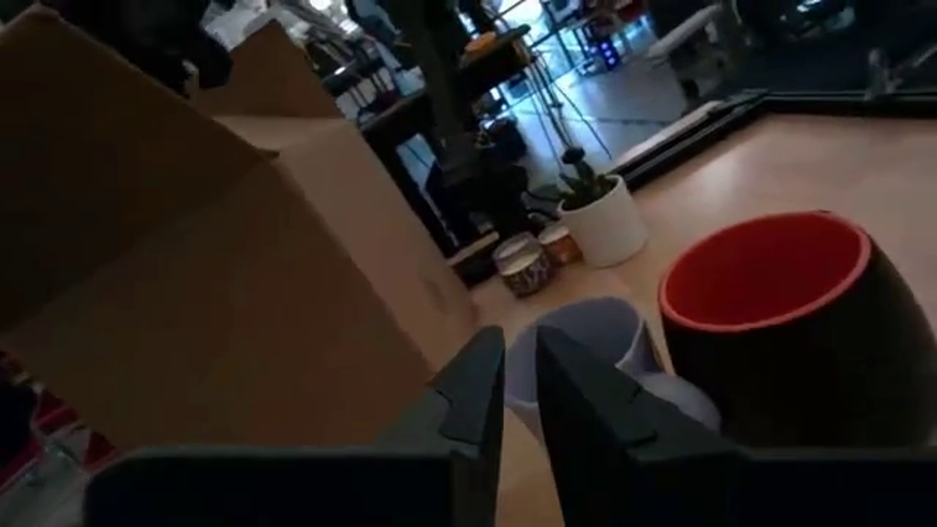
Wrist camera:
1. Figure out the distance from the fingertips to the mug at (775, 322). Reply in plain English.
Straight-line range from the fingertips to the mug at (775, 322): 4.7 in.
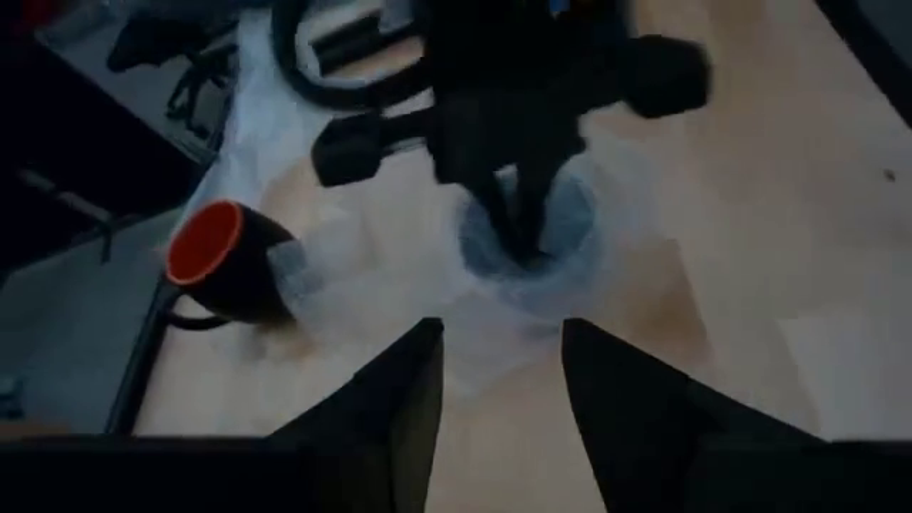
2. Figure out the distance from the fingertips to the mug at (221, 264). Reply in plain English.
Straight-line range from the fingertips to the mug at (221, 264): 13.7 in.
